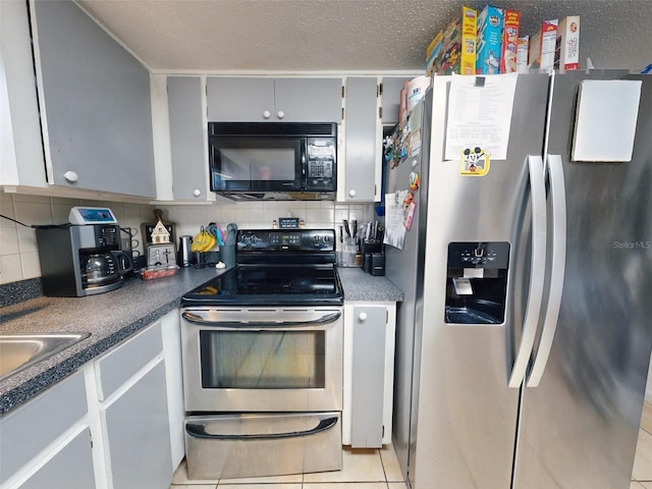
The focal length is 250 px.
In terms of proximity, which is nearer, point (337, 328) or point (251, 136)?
point (337, 328)

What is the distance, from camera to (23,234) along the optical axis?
108cm

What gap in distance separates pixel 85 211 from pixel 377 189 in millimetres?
1507

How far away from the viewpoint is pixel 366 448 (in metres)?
1.35

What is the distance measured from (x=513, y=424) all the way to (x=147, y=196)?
80.7 inches

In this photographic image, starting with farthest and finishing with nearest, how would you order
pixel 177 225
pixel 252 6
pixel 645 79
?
pixel 177 225 > pixel 252 6 > pixel 645 79

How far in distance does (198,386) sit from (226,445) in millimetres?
312

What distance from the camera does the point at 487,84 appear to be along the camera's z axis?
829 mm

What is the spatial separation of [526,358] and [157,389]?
1.43 meters

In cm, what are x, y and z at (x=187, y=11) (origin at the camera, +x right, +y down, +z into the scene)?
(-58, -98, 104)

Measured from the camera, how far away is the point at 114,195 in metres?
1.22

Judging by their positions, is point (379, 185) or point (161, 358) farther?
point (379, 185)

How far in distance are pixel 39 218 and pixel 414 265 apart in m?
1.69

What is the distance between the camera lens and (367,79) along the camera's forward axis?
1.43 metres

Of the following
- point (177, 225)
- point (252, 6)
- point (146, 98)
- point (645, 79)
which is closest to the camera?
point (645, 79)

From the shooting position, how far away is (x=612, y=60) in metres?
1.33

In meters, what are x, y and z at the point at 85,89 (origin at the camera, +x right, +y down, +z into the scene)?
(-0.98, -0.63, 1.00)

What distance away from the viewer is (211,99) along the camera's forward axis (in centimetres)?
144

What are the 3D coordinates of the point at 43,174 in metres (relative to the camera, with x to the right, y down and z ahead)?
(-1.00, -0.25, 0.87)

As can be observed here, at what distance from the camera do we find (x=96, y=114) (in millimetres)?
1057

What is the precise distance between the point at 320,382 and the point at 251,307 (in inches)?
19.4

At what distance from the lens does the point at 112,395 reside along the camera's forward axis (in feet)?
2.63

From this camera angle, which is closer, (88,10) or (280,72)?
(88,10)
